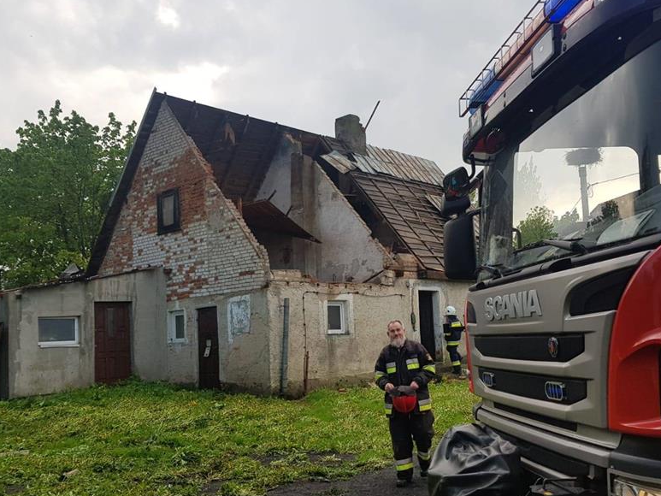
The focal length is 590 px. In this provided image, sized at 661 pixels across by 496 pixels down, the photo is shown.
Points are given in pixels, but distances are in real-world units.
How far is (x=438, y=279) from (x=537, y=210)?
12.5 m

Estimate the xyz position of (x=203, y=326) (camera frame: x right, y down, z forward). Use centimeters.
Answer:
(-320, 198, 1481)

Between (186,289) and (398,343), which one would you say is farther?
(186,289)

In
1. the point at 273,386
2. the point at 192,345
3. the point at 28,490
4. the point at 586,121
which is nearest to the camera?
the point at 586,121

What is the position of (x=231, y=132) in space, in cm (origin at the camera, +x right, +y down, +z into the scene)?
(-284, -329, 1705)

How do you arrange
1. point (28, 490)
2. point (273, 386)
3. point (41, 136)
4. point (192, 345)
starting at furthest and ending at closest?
point (41, 136) > point (192, 345) > point (273, 386) > point (28, 490)

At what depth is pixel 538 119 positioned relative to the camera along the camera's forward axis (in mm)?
3220

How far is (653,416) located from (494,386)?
127 cm

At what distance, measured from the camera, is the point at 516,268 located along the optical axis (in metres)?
3.06

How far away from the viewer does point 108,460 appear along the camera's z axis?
23.2ft

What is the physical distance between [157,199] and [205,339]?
4.55 m

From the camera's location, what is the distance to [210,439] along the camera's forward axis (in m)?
8.18

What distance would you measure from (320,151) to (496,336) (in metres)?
15.7

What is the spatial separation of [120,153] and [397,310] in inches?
770

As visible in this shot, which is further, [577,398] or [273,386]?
[273,386]

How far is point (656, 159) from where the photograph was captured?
2290mm

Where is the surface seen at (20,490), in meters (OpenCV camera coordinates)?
(-3.22, 2.52, 6.11)

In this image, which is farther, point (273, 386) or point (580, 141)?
point (273, 386)

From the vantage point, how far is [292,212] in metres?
17.4

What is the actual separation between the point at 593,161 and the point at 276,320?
34.4 ft

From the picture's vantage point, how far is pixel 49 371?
1391 cm

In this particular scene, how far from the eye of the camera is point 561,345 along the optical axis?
7.96 feet

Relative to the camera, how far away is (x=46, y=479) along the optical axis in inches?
251
